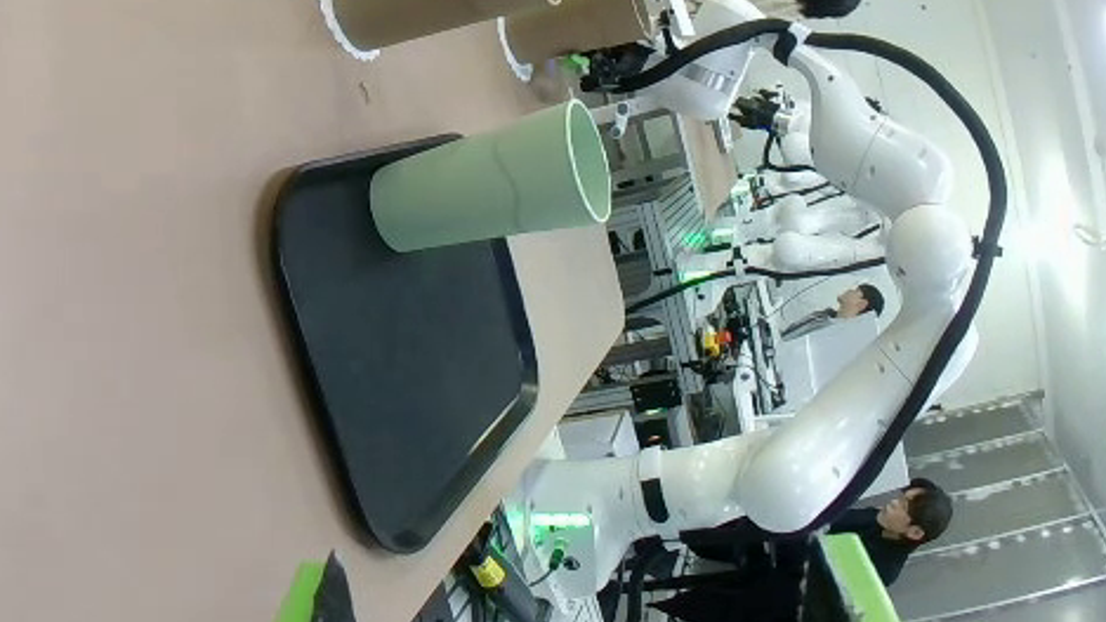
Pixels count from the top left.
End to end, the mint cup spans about 170 mm.
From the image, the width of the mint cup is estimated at 72 mm.
